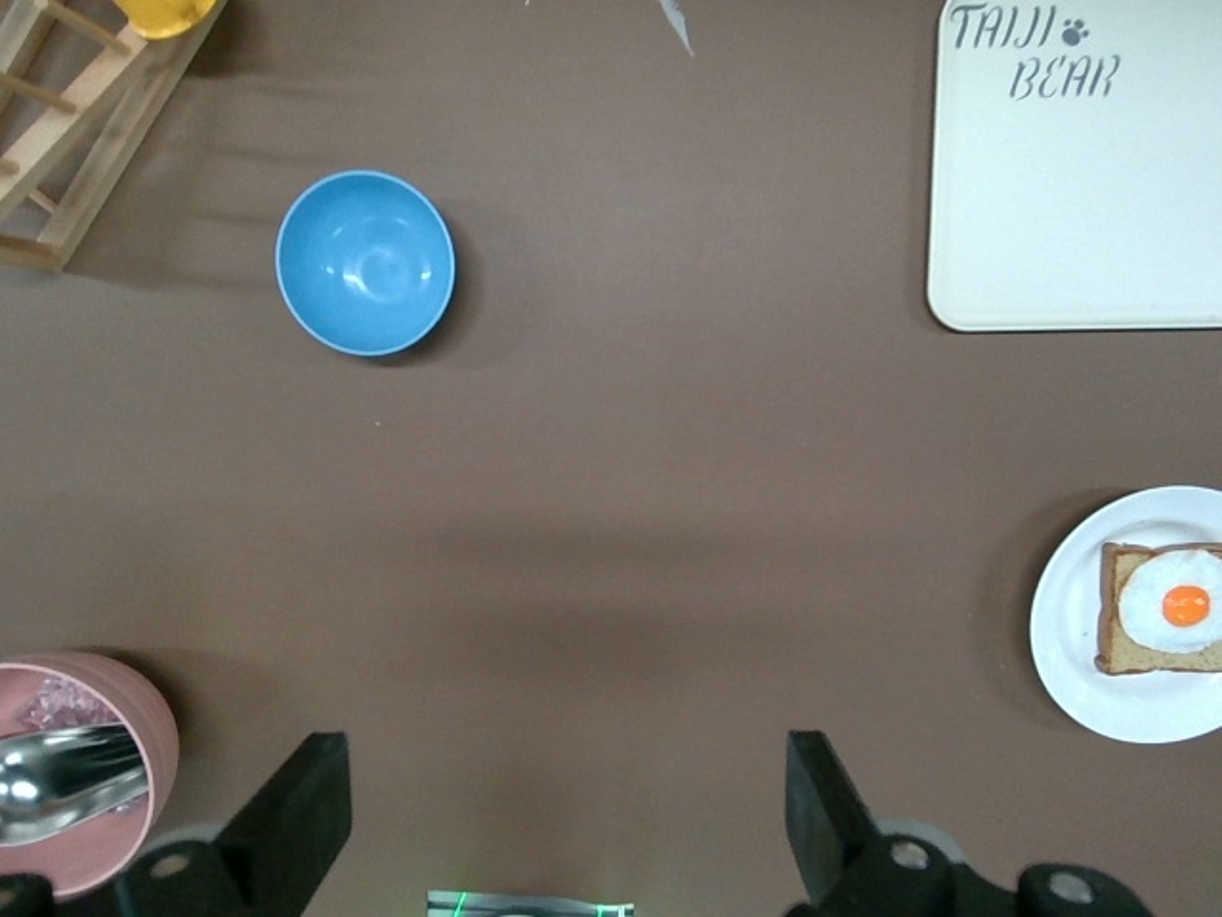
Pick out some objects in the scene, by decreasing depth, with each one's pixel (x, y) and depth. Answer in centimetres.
- white plate: [1150, 707]; 63.0 cm
- pink cup: [77, 858]; 61.9 cm
- metal scoop: [52, 782]; 60.2 cm
- blue bowl: [365, 262]; 58.7 cm
- white tray: [1077, 176]; 58.2 cm
- wooden rack: [83, 136]; 58.2 cm

